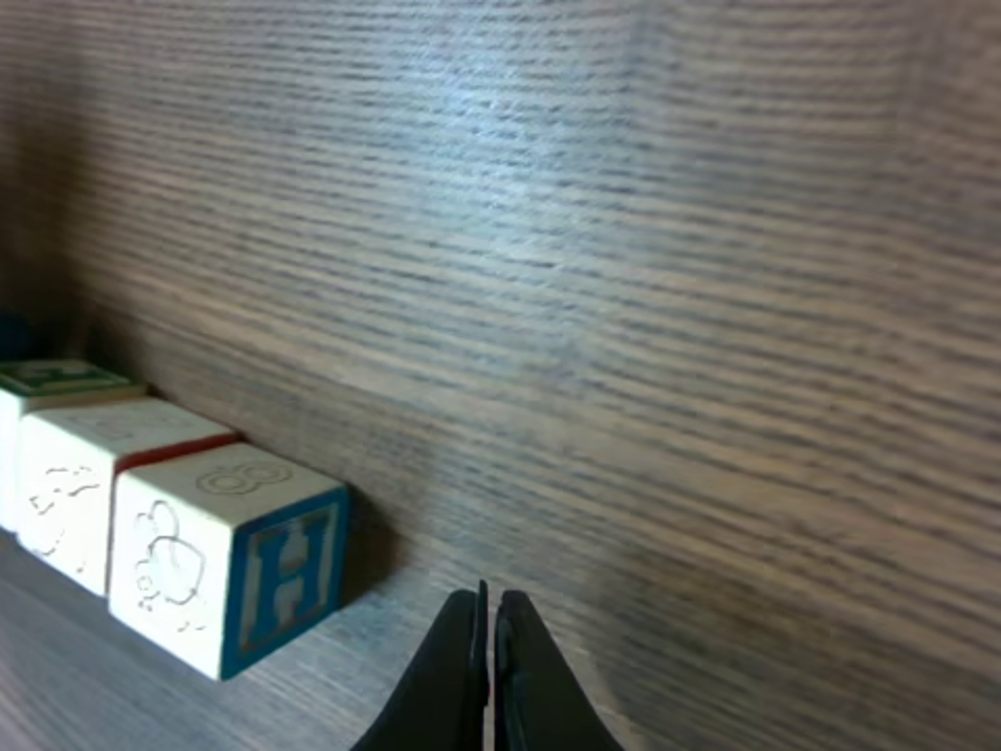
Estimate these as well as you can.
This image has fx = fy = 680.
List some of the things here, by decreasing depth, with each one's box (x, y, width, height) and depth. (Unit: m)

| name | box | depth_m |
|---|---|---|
| white toy block | [17, 398, 221, 197] | 0.126 |
| white toy block | [108, 444, 240, 236] | 0.109 |

